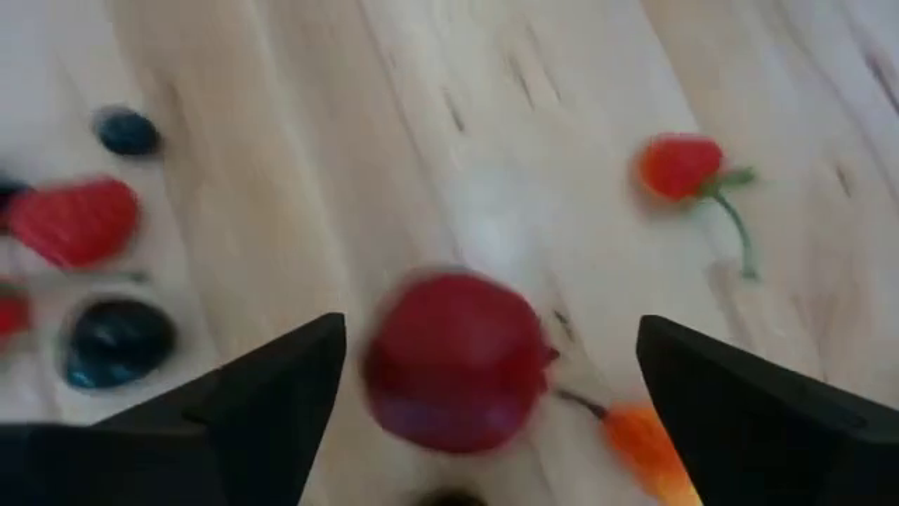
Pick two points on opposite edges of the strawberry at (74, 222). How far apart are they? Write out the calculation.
True size ≈ 2.2 cm
Edge pixels: (67, 186), (83, 268)
Size in the image = √((83 − 67)² + (268 − 186)²) = 84 px
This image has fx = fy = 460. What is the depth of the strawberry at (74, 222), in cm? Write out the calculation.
Depth = focal length × true size ÷ size in the image = 460 × 2.2 ÷ 84 = 12.0 cm
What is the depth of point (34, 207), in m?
0.117
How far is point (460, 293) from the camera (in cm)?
12.7
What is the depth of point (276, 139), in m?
0.144
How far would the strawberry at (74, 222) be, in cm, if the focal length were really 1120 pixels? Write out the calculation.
Depth = focal length × true size ÷ size in the image = 1120 × 2.2 ÷ 84 = 29.3 cm
